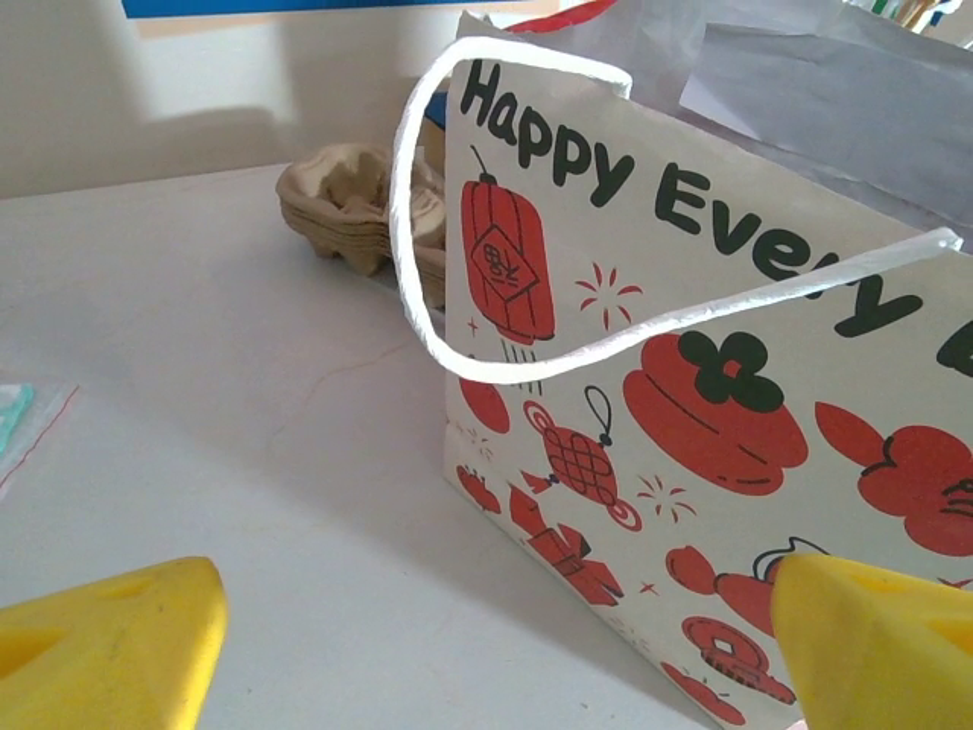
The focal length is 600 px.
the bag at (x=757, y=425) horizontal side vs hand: Right
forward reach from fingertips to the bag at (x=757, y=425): 0.075 m
